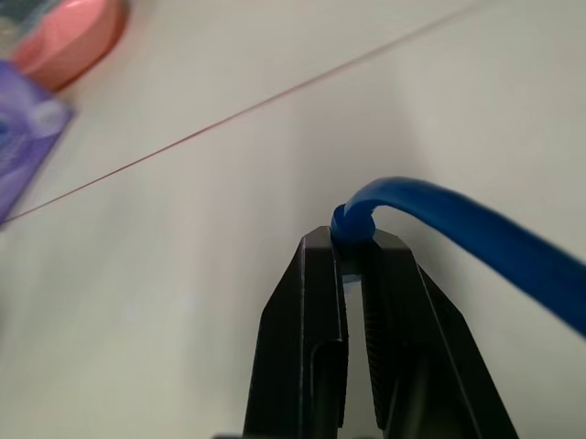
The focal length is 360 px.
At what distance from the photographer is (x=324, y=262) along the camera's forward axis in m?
0.07

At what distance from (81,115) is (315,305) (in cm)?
30.2

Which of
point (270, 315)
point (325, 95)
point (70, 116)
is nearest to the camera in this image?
point (270, 315)

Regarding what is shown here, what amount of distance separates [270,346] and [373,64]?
0.15 meters

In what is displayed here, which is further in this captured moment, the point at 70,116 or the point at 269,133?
the point at 70,116

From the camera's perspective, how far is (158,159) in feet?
0.71

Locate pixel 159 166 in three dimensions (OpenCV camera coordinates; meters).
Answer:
(-0.075, -0.030, 0.211)

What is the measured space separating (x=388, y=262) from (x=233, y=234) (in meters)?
0.10

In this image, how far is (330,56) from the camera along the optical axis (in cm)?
19.0

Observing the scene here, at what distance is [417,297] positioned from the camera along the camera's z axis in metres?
0.07

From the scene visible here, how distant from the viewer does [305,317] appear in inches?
2.53

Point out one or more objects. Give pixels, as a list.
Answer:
- blue Ethernet cable (458,228)

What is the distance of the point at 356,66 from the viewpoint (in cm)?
17.7

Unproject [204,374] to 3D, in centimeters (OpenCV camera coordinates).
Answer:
(-3.1, 5.7, 13.3)

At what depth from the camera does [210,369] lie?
13.3 centimetres

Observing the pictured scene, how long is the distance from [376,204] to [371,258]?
0.59 inches

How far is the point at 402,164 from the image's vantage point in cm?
13.9

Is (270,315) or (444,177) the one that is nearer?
(270,315)
